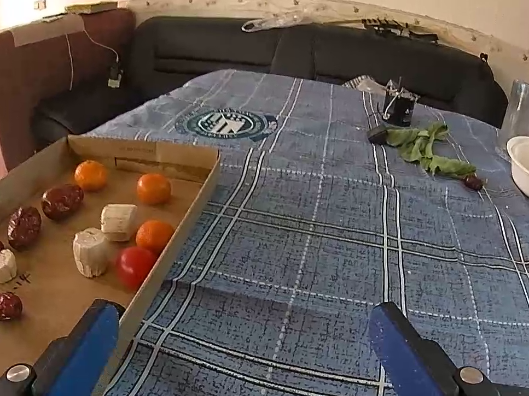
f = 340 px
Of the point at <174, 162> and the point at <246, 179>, the point at <174, 162> is higher.
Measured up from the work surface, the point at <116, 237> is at 0.6 in.
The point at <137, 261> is 1.1 in above the work surface.
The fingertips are 3.3 in off the work surface.
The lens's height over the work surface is 7.4 in.
